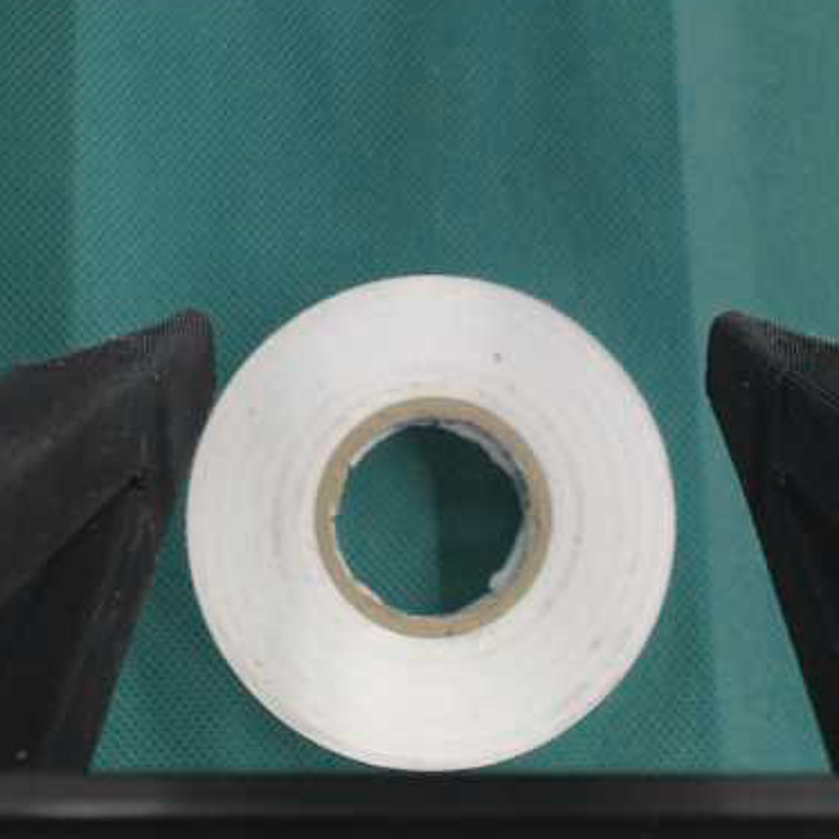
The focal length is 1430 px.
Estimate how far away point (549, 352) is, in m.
0.227
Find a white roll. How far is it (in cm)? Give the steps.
Position in the image: (390, 687)
Opposite edges: (187, 524), (673, 524)
Apparent span = 673 - 187 = 486 px
Real span: about 7.5 cm
Distance from the camera = focal length * real span / apparent span = 1430 * 7.5 / 486 = 22.1 cm
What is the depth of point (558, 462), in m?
0.223
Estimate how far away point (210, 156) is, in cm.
24.7
